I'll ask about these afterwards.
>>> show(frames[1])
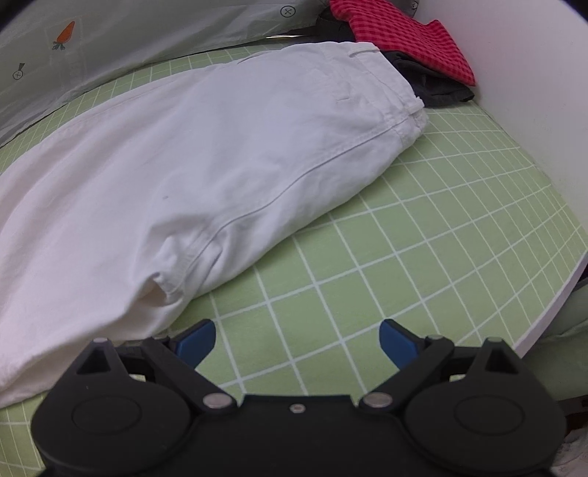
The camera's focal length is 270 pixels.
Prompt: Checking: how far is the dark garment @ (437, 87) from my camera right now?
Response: 36.3 cm

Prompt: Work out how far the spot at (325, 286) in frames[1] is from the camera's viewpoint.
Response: 20.9 cm

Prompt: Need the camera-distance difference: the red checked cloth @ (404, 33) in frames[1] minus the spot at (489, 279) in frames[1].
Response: 9.3 cm

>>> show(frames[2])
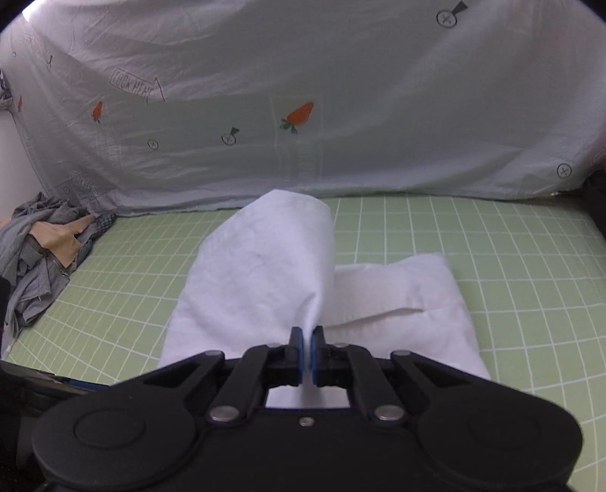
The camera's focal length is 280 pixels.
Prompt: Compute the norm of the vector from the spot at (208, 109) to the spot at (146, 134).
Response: 19.8 cm

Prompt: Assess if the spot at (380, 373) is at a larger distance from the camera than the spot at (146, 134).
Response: No

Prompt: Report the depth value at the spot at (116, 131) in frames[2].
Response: 51.3 cm

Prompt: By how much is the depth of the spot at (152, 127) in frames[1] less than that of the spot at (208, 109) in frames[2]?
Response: 17.3 cm

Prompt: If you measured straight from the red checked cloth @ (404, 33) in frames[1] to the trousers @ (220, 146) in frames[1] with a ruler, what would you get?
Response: 37.1 cm

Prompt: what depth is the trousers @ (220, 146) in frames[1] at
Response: 24.2 cm

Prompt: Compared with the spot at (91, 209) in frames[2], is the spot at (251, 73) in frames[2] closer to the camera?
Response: Yes

